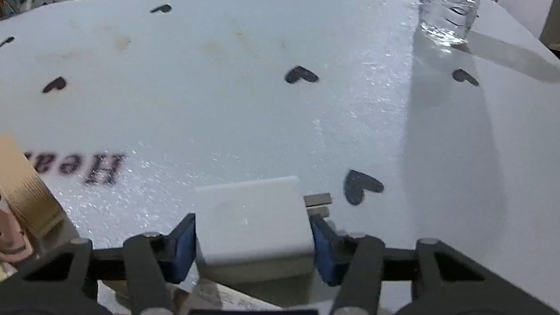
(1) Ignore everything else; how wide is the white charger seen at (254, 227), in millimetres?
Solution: 44 millimetres
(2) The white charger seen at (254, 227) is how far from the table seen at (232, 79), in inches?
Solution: 6.4 inches
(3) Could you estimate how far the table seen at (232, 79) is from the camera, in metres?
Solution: 0.267 metres
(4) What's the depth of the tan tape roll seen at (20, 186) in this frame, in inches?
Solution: 5.7 inches
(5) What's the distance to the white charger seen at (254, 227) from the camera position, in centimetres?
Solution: 12.7 centimetres
